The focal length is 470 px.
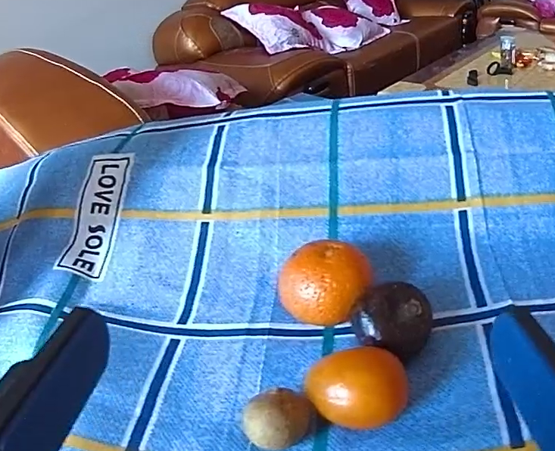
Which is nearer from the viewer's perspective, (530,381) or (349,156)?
(530,381)

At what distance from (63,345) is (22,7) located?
7.484 ft

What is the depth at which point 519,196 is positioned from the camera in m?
0.255

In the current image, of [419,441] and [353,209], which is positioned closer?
[419,441]

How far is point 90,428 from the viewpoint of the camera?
7.26 inches

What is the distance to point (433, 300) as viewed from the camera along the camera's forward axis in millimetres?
228

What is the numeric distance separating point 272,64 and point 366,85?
0.517m

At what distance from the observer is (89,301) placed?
262 millimetres

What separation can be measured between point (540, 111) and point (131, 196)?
284 millimetres

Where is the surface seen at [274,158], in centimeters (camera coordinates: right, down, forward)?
(-0.2, -4.3, 29.7)

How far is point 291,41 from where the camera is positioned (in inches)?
80.46

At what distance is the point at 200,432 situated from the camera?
7.33 inches

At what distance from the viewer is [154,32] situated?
91.24 inches

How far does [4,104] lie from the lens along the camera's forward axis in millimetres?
904

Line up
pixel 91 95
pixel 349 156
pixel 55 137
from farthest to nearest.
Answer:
pixel 91 95 > pixel 55 137 > pixel 349 156

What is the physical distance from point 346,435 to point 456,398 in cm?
4.9

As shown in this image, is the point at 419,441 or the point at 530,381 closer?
the point at 530,381

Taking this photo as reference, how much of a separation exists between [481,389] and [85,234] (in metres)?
0.257

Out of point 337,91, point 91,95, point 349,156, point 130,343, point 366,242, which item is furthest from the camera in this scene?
point 337,91

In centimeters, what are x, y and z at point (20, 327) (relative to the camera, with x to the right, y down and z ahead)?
(-15.1, 6.3, 24.0)

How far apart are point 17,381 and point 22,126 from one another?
3.203ft

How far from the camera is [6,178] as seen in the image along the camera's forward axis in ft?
1.138

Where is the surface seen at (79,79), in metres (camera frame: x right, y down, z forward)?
(-0.472, -0.334, 0.983)
